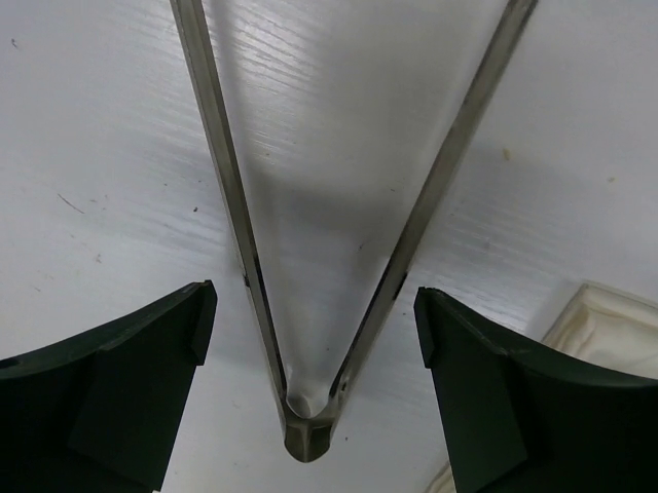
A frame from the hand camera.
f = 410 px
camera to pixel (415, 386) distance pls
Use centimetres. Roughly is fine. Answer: 19
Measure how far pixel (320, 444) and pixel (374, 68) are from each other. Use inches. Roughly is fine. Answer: 7
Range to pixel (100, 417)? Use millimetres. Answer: 83
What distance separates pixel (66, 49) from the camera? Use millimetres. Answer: 136
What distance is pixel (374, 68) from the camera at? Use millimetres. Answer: 135
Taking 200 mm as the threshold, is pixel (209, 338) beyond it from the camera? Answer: No
